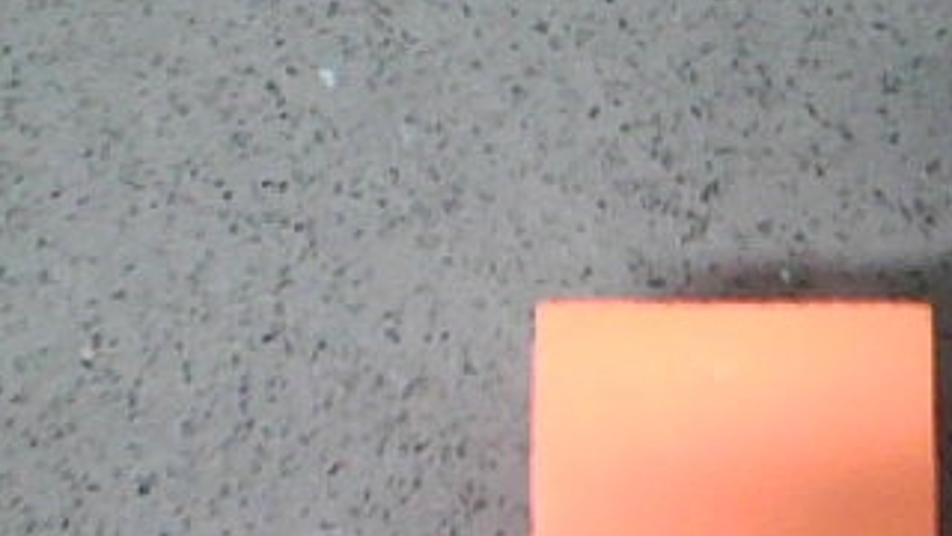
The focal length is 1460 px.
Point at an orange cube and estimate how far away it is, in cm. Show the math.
Location: (733, 451)
Edge pixels: (534, 515), (935, 515)
Size in pixels = 935 − 534 = 401 px
Actual size ≈ 5.9 cm
Depth = focal length × actual size ÷ size in pixels = 1460 × 5.9 ÷ 401 = 21.5 cm
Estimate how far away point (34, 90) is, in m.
0.30
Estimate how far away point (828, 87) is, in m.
0.28
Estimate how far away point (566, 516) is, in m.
0.22
